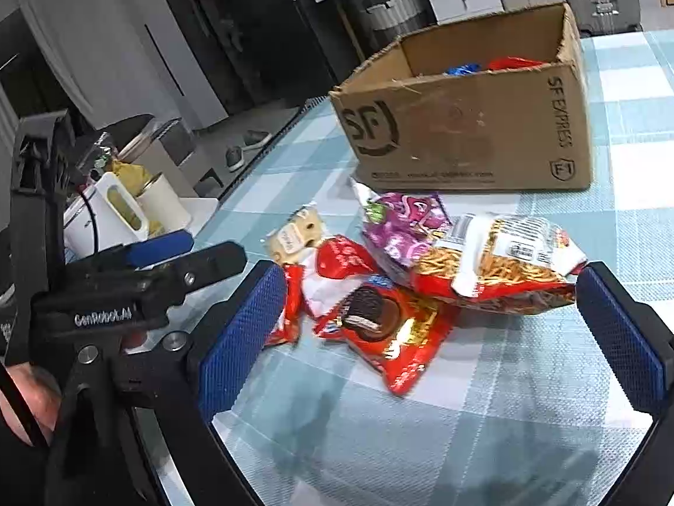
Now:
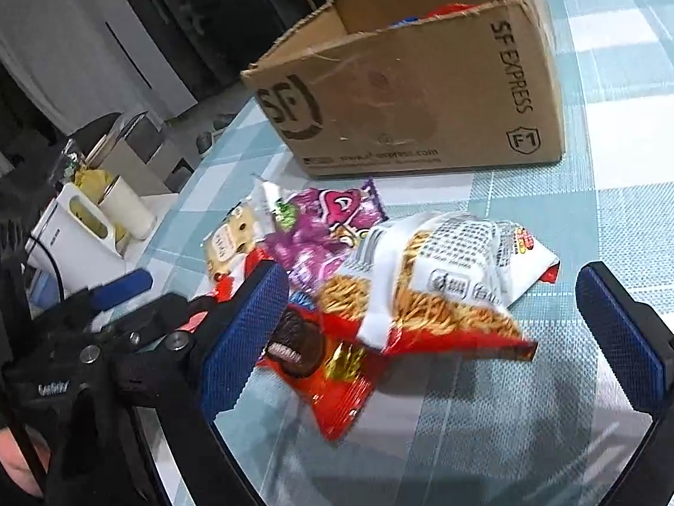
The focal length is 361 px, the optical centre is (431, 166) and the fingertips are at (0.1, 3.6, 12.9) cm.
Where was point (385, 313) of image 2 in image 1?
[472, 273]
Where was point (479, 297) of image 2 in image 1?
[541, 259]
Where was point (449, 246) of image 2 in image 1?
[519, 228]
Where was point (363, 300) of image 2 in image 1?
[455, 264]
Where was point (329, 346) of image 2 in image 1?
[404, 315]
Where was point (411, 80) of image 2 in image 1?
[480, 115]
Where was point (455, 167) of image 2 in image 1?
[504, 188]
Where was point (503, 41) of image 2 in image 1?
[555, 92]
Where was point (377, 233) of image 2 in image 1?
[466, 218]
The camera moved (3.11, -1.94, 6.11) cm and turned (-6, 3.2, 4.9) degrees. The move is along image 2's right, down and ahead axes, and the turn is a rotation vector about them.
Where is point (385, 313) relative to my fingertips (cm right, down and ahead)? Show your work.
Match in image 1: (472, 273)
Lens distortion: small
Corrected for the turn = (472, 273) rotated by (6, -3.2, -4.9) degrees = (458, 230)
Shift in y = 230 - 313 = -83 px
Pixels from centre = 230 - 166 = 64 px
Depth = (focal length × move down - pixels from centre × move ahead) / shift = (361 × (-1.94) - 64 × 6.11) / (-83) = (-700.34 - 391.04) / (-83) = -1091.38 / (-83) = 13.1 cm
Right of the camera ≈ -1.8 cm
Down from the camera ≈ 5.7 cm
Offset = (right, down, depth) - fingertips = (-1.8, 5.7, 13.1) - (0.1, 3.6, 12.9) = (-1.9, 2.1, 0.2) cm
Between the fingers? no
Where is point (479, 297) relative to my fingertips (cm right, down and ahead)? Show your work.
Match in image 1: (541, 259)
Lens distortion: small
Corrected for the turn = (541, 259) rotated by (6, -3.2, -4.9) degrees = (523, 210)
Shift in y = 210 - 297 = -87 px
Pixels from centre = 210 - 166 = 44 px
Depth = (focal length × move down - pixels from centre × move ahead) / shift = (361 × (-1.94) - 44 × 6.11) / (-87) = (-700.34 - 268.84) / (-87) = -969.18 / (-87) = 11.1 cm
Right of the camera ≈ 1.6 cm
Down from the camera ≈ 4.2 cm
Offset = (right, down, depth) - fingertips = (1.6, 4.2, 11.1) - (0.1, 3.6, 12.9) = (1.5, 0.6, -1.8) cm
Between the fingers? yes
